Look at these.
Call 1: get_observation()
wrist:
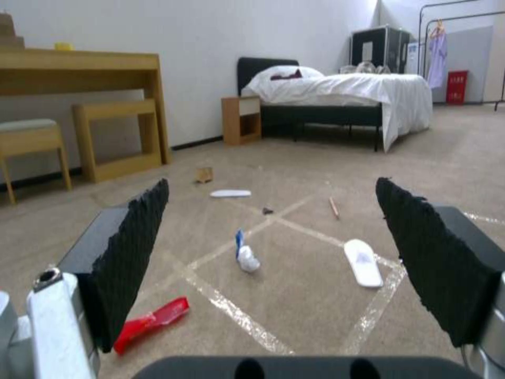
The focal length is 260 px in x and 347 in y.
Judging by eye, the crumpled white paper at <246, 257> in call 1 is 3 ft from the camera.
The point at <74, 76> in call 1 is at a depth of 7 ft.
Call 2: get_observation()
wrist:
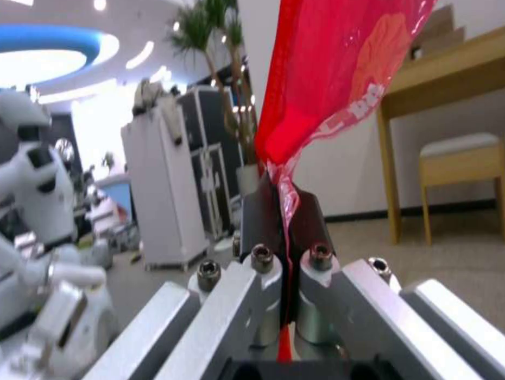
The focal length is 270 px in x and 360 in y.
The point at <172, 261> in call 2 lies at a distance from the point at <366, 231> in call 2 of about 5 ft.
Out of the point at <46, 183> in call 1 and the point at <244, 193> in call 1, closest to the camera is the point at <244, 193> in call 1.
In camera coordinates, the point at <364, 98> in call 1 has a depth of 8 ft.
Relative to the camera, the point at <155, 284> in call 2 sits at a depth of 7 ft.
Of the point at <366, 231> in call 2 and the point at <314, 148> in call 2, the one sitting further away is the point at <314, 148> in call 2.
